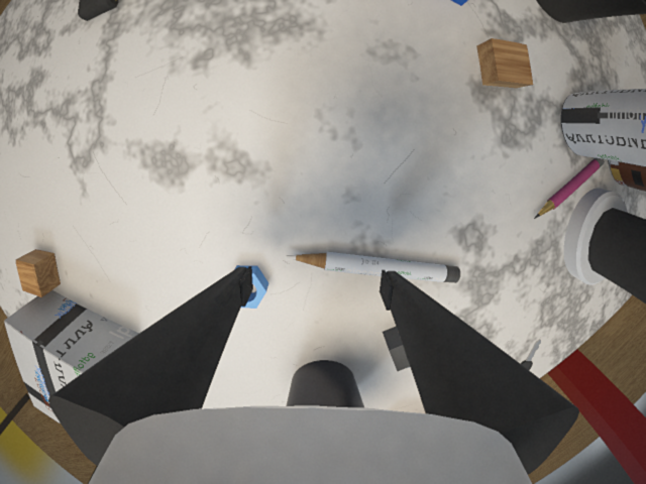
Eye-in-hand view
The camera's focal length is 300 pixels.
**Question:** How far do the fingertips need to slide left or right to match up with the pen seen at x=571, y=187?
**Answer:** Right: 8.0 in

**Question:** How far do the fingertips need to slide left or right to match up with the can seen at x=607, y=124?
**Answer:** Right: 7.5 in

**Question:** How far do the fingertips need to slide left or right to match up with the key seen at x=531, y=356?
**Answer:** Right: 8.6 in

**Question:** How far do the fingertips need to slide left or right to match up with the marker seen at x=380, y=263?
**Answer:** Right: 1.6 in

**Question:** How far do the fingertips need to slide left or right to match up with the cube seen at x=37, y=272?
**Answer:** Left: 9.2 in

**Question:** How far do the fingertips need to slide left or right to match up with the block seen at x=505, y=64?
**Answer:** Right: 4.7 in

